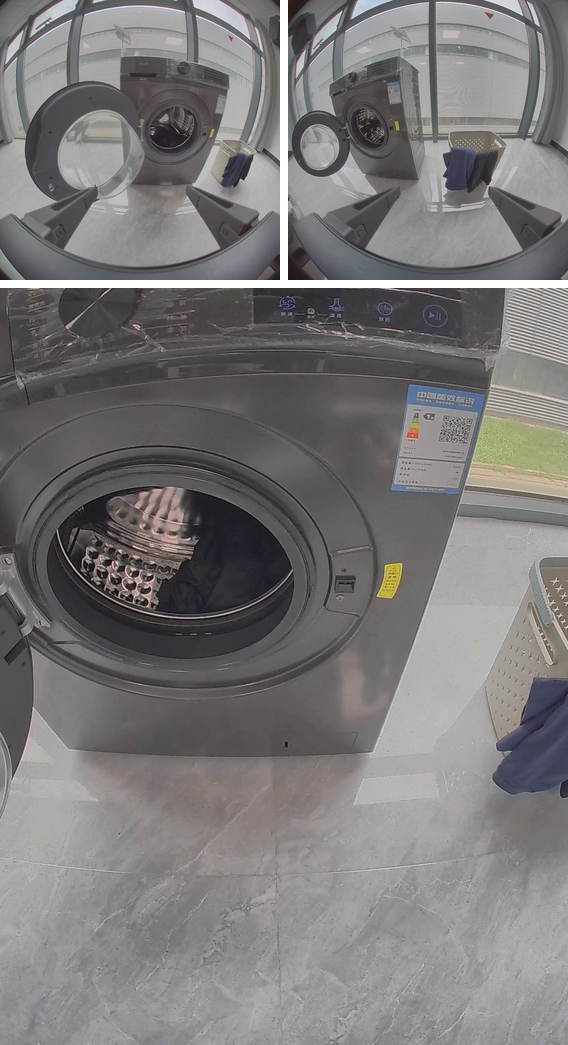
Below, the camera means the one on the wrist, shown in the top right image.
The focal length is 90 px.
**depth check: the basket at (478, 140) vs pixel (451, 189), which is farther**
The basket at (478, 140)

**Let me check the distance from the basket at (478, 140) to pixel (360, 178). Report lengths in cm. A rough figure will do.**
115 cm

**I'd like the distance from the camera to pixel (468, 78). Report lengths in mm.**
941 mm

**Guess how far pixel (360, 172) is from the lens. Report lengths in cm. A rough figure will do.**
86 cm

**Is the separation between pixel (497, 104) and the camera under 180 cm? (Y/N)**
Y

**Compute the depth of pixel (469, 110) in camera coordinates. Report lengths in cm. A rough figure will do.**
115 cm

